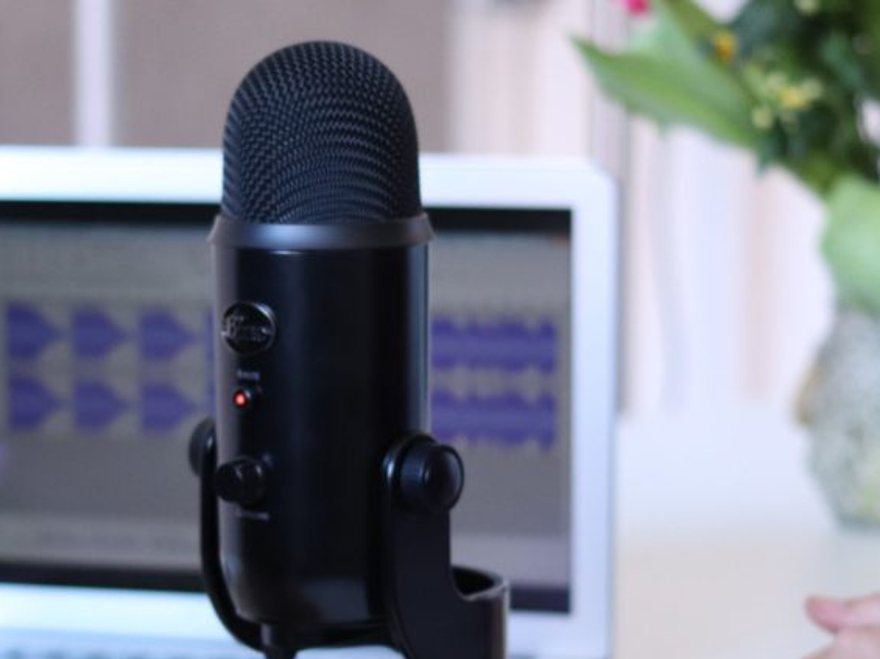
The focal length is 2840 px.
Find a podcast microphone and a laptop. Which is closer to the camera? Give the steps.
Podcast microphone: at (313, 337), depth ≈ 91.9 cm
Laptop: at (116, 477), depth ≈ 128.1 cm
Depths: 91.9 < 128.1
Closer to the camera: podcast microphone
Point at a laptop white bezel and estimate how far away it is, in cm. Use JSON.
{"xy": [204, 184], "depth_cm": 125.2}
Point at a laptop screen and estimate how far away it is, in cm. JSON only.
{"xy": [144, 387], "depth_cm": 127.5}
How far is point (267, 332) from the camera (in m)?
0.92
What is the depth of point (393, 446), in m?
0.93
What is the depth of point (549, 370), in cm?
123.9
